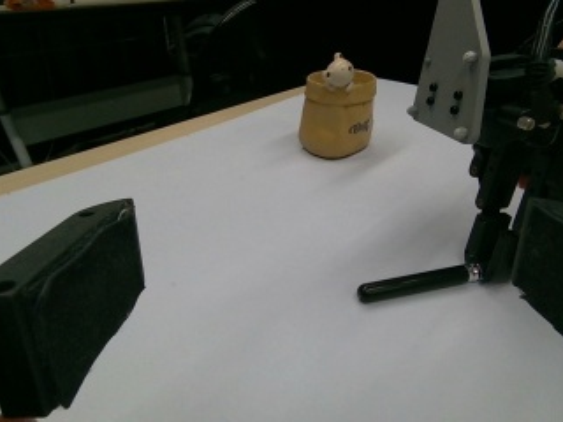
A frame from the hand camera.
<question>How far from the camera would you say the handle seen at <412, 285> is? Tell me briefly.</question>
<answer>Roughly 9.4 inches.</answer>
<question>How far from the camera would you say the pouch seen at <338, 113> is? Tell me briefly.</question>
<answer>Roughly 15.3 inches.</answer>
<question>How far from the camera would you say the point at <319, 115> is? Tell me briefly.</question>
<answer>Roughly 15.7 inches.</answer>
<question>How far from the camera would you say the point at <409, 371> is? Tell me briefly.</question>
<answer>Roughly 7.8 inches.</answer>
